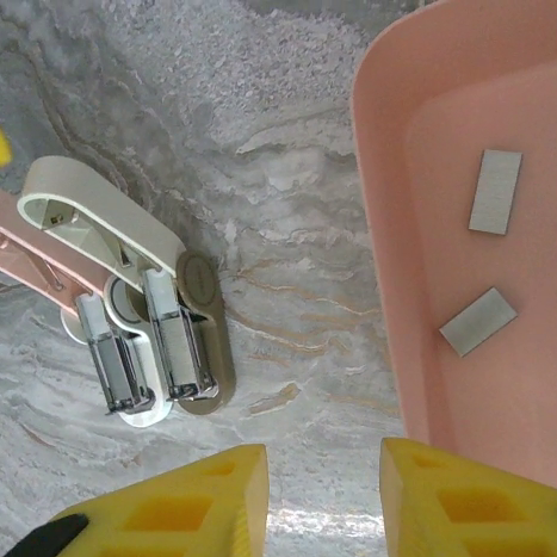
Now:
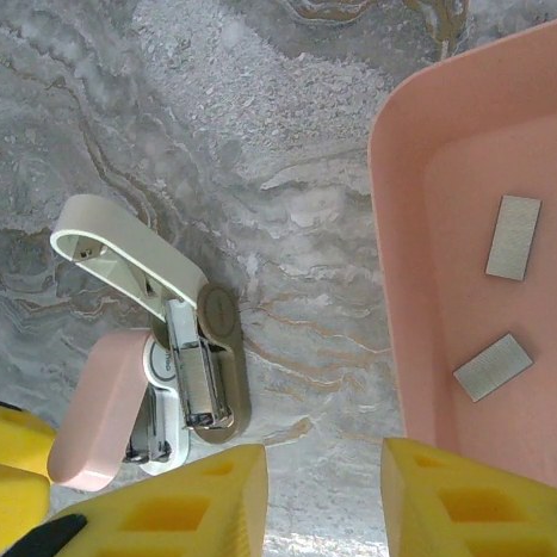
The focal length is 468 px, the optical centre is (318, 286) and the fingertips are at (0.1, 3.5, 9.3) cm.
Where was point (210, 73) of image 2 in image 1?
[178, 33]
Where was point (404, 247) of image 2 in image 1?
[390, 202]
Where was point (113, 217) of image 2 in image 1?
[85, 180]
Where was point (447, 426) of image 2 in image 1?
[436, 382]
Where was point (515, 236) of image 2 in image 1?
[497, 190]
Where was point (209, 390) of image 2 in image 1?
[192, 360]
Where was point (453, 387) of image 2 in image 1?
[440, 343]
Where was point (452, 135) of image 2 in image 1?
[433, 89]
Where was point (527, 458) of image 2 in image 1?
[513, 409]
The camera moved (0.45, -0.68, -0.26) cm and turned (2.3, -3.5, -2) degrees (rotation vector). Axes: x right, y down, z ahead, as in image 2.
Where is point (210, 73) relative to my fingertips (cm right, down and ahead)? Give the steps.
In image 1: (178, 33)
Lens distortion: small
Without the rotation = (178, 33) rotated by (-2.3, 3.5, 2) degrees = (219, 56)
Shift in y = 56 - 73 = -17 px
Pixels from centre = 56 - 286 = -230 px
Depth = (focal length · move down - pixels from centre · move ahead) / shift = (468 · (-0.68) - (-230) · (-0.26)) / (-17) = (-318.24 - 59.8) / (-17) = -378.04 / (-17) = 22.2 cm
Right of the camera = (x - centre x) · depth / focal length = (210 - 318) · 22.2 / 468 = -5.1 cm
Down from the camera = (y - centre y) · depth / focal length = (73 - 286) · 22.2 / 468 = -10.1 cm
From the fingertips = (right, down, depth) - fingertips = (-5.1, -10.1, 22.2) - (0.1, 3.5, 9.3) = (-5.2, -13.6, 12.9) cm
Would the fingertips close on that exact spot? no
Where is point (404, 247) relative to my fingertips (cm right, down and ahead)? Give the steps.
In image 1: (390, 202)
Lens distortion: small
Without the rotation = (390, 202) rotated by (-2.3, 3.5, 2) degrees = (422, 223)
Shift in y = 223 - 247 = -24 px
Pixels from centre = 223 - 286 = -63 px
Depth = (focal length · move down - pixels from centre · move ahead) / shift = (468 · (-0.68) - (-63) · (-0.26)) / (-24) = (-318.24 - 16.38) / (-24) = -334.62 / (-24) = 13.9 cm
Right of the camera = (x - centre x) · depth / focal length = (404 - 318) · 13.9 / 468 = 2.6 cm
Down from the camera = (y - centre y) · depth / focal length = (247 - 286) · 13.9 / 468 = -1.2 cm
From the fingertips = (right, down, depth) - fingertips = (2.6, -1.2, 13.9) - (0.1, 3.5, 9.3) = (2.5, -4.7, 4.6) cm
Would the fingertips close on that exact spot? no
